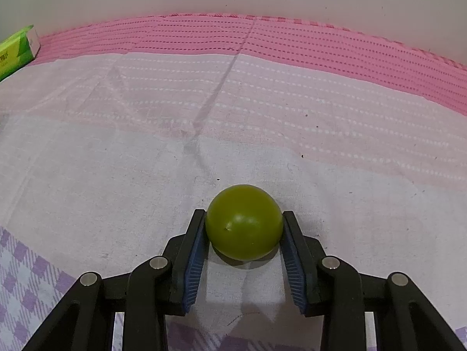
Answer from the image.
**Question:** Let's figure out how wide the green round fruit is.
1) 1.4 inches
2) 0.4 inches
3) 0.7 inches
4) 2.7 inches
**Answer:** 1)

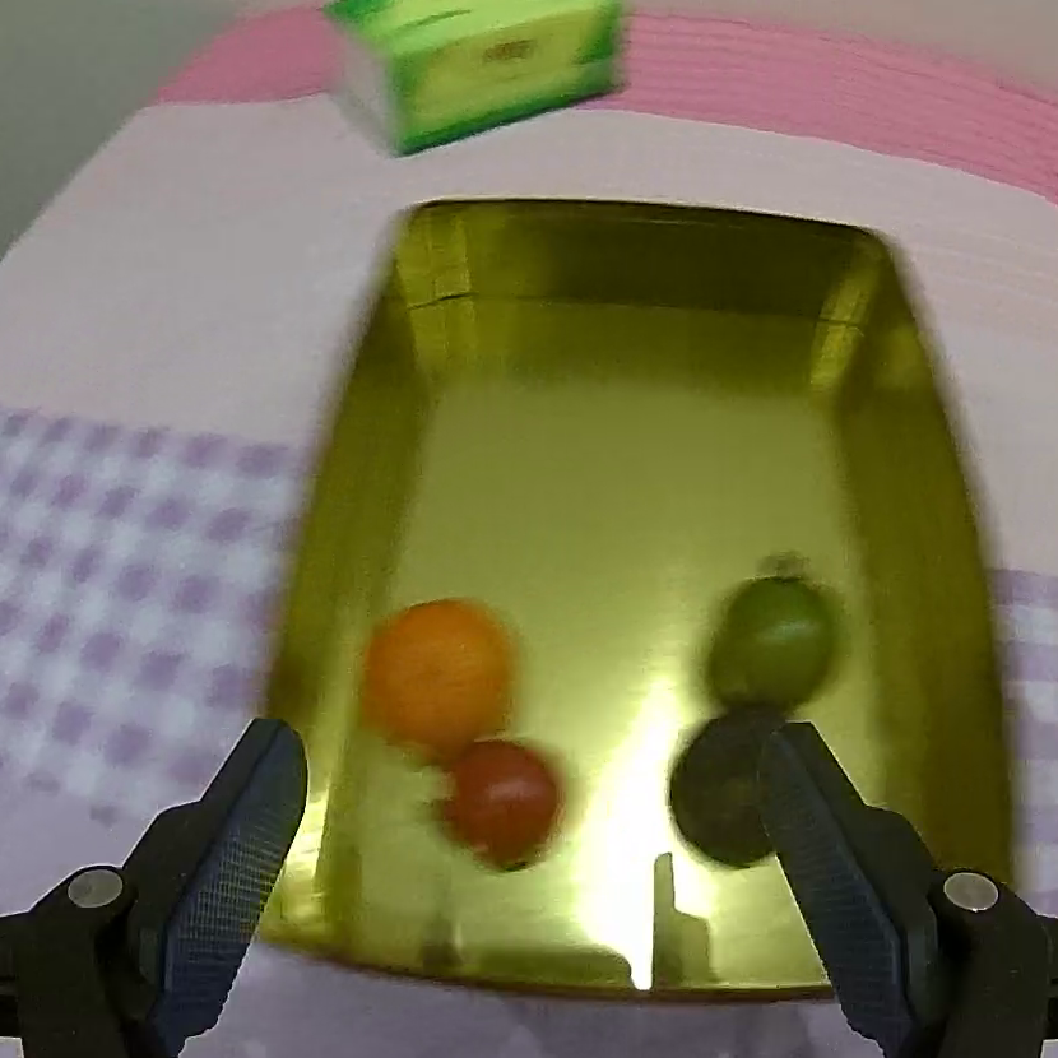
**Question:** Let's figure out how wide the red tomato @ (500, 806) is.
1) 1.6 inches
2) 1.1 inches
**Answer:** 2)

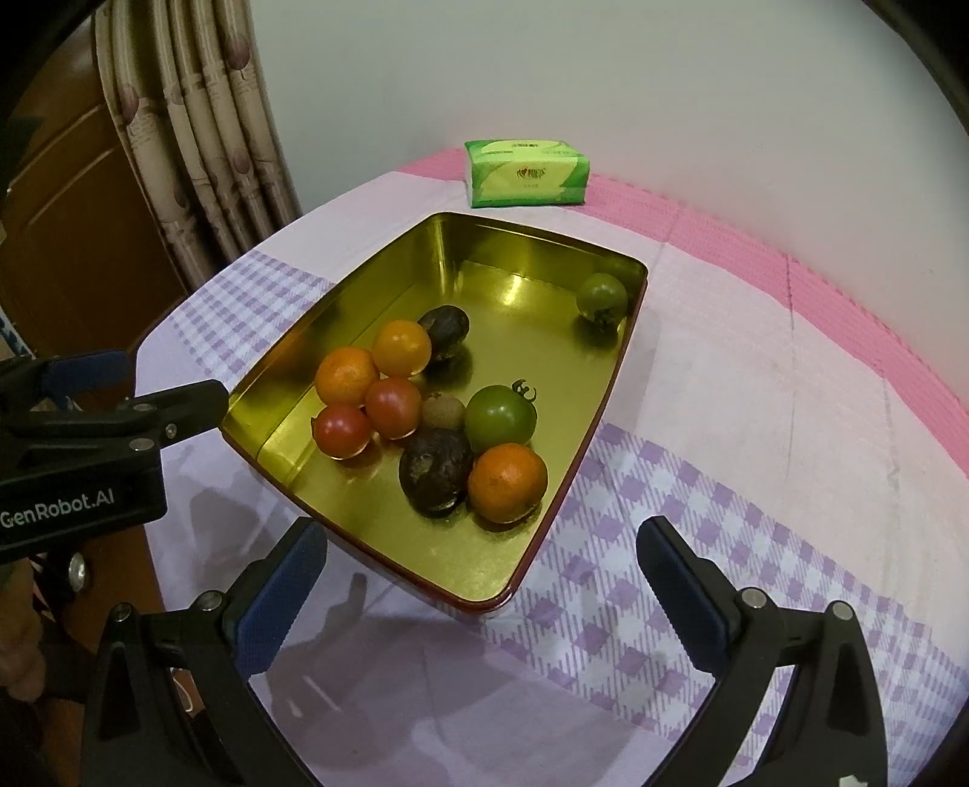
**Question:** Let's figure out how wide the orange fruit @ (509, 476) is.
1) 1.3 inches
2) 0.7 inches
**Answer:** 1)

